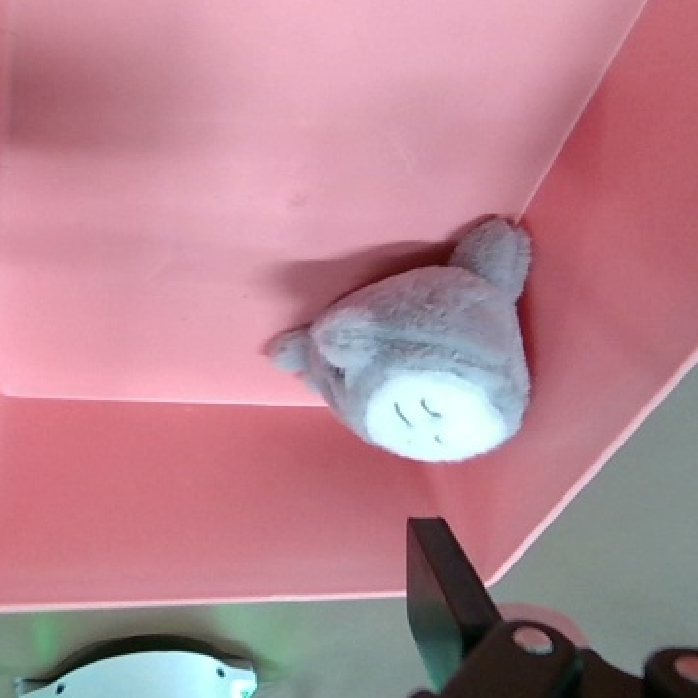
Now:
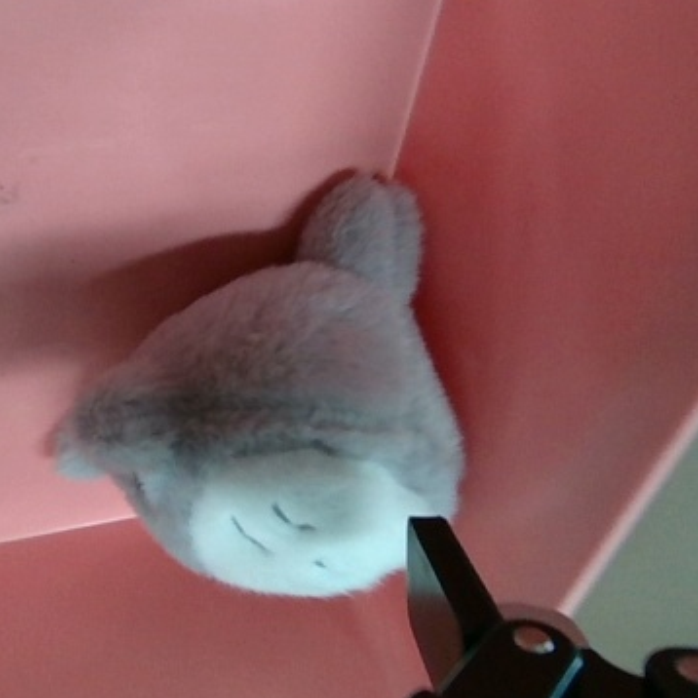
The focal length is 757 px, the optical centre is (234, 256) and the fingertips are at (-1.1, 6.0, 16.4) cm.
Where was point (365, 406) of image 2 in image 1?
[483, 355]
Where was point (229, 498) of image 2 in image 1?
[397, 391]
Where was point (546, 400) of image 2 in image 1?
[586, 373]
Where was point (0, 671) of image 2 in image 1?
[210, 477]
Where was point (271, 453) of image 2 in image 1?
[427, 371]
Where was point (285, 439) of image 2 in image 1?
[437, 364]
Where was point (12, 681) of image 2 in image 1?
[217, 483]
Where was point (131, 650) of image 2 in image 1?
[291, 481]
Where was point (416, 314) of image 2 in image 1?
[517, 310]
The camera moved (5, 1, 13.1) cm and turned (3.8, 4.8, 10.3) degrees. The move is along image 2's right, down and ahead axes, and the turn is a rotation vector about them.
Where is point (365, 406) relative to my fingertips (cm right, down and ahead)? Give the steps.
Same point in image 1: (483, 355)
Lens distortion: small
Without the rotation = (483, 355) rotated by (-3.8, -4.8, -10.3) degrees = (434, 363)
Shift in x = 434 − 365 = 69 px
Pixels from centre = 434 − 234 = 200 px
Depth = (focal length × move right − pixels from centre × move ahead) ÷ shift = (757 × 5 − 200 × 13.1) ÷ 69 = (3785 − 2620) ÷ 69 = 1165 ÷ 69 = 16.9 cm
Right of the camera = (x − centre x) × depth ÷ focal length = (365 − 234) × 16.9 ÷ 757 = 2.9 cm
Down from the camera = (y − centre y) × depth ÷ focal length = (406 − 256) × 16.9 ÷ 757 = 3.3 cm
From the fingertips = (right, down, depth) − fingertips = (2.9, 3.3, 16.9) − (-1.1, 6.0, 16.4) = (4.0, -2.7, 0.5) cm
Is that point where the fingertips would close? no
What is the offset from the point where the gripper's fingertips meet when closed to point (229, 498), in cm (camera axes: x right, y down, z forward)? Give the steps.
Same point in image 1: (397, 391)
Lens distortion: small
Without the rotation = (397, 391) rotated by (-3.8, -4.8, -10.3) degrees = (359, 415)
Shift in x = 359 − 229 = 130 px
Pixels from centre = 359 − 234 = 125 px
Depth = (focal length × move right − pixels from centre × move ahead) ÷ shift = (757 × 5 − 125 × 13.1) ÷ 130 = (3785 − 1637.5) ÷ 130 = 2147.5 ÷ 130 = 16.5 cm
Right of the camera = (x − centre x) × depth ÷ focal length = (229 − 234) × 16.5 ÷ 757 = -0.1 cm
Down from the camera = (y − centre y) × depth ÷ focal length = (498 − 256) × 16.5 ÷ 757 = 5.3 cm
From the fingertips = (right, down, depth) − fingertips = (-0.1, 5.3, 16.5) − (-1.1, 6.0, 16.4) = (1.0, -0.7, 0.1) cm
Is that point where the fingertips would close? yes
